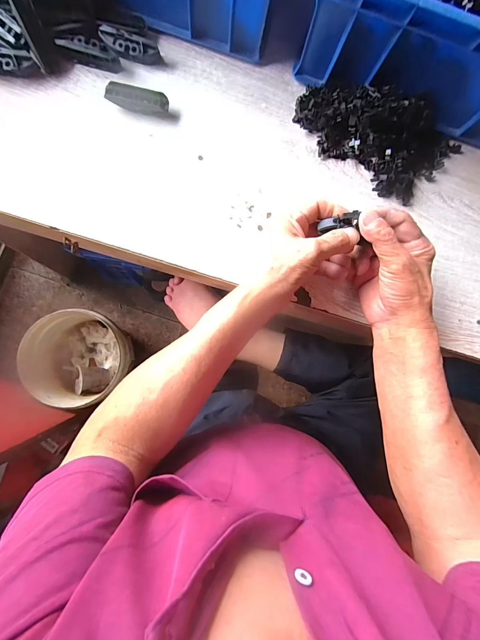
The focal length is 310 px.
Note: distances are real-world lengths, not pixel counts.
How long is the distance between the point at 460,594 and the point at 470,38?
0.497 meters

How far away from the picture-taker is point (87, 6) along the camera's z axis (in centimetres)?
34.8

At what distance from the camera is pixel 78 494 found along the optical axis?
0.244 metres

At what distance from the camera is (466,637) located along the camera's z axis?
0.196m

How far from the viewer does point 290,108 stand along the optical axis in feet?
1.305

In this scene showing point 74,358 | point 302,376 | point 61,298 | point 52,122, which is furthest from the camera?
point 61,298

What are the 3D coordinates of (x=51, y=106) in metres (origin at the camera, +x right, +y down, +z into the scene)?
(-0.221, -0.249, 0.358)

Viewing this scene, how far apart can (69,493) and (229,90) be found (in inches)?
18.60

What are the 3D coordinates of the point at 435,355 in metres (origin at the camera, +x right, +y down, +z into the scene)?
(0.190, 0.034, 0.299)

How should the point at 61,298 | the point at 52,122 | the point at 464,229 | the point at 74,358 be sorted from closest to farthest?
the point at 52,122, the point at 464,229, the point at 74,358, the point at 61,298

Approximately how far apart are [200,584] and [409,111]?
1.636 feet

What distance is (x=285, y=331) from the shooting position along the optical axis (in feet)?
1.865

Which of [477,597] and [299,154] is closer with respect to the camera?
[477,597]

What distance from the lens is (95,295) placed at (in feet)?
3.532

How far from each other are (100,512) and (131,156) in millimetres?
373

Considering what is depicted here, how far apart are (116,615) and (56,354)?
898 millimetres

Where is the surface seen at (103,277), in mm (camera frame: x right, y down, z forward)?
(-465, -145, 1040)

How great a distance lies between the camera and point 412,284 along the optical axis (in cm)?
29.3

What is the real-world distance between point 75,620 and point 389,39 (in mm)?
543

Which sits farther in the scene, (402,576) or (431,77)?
(431,77)

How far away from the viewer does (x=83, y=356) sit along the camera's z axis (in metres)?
0.988

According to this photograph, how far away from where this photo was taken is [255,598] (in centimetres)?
18.9

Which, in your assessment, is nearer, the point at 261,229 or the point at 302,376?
the point at 261,229
